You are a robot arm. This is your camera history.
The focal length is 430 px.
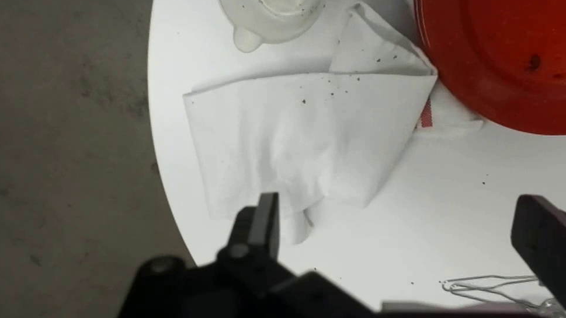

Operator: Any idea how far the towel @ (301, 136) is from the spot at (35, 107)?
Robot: My estimate is 122 centimeters.
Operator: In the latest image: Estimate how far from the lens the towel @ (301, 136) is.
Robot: Maybe 45 centimeters.
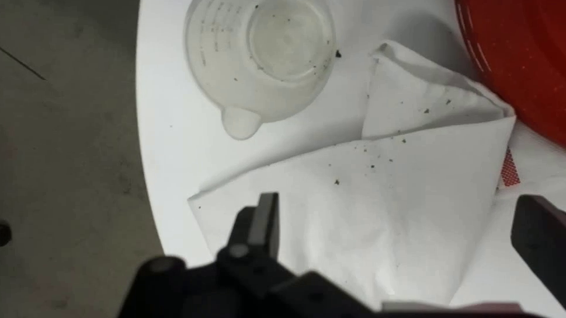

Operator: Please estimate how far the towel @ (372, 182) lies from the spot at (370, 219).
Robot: Estimated: 3 centimeters.
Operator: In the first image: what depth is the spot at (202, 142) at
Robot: Depth: 47 centimeters.
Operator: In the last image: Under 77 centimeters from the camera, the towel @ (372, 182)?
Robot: Yep
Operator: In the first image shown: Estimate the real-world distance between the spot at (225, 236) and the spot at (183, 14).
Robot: Best guess: 25 centimeters.
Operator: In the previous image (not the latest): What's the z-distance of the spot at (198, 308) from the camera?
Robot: The spot at (198, 308) sits about 11 centimeters away.
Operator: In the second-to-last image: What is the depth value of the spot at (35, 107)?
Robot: Maybe 138 centimeters.
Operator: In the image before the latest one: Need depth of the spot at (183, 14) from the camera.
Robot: That's 43 centimeters.
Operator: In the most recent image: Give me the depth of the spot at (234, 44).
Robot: 30 centimeters from the camera.
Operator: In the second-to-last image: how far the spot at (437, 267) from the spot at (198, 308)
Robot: Close to 44 centimeters.
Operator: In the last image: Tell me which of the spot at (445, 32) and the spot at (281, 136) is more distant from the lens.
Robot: The spot at (281, 136) is more distant.
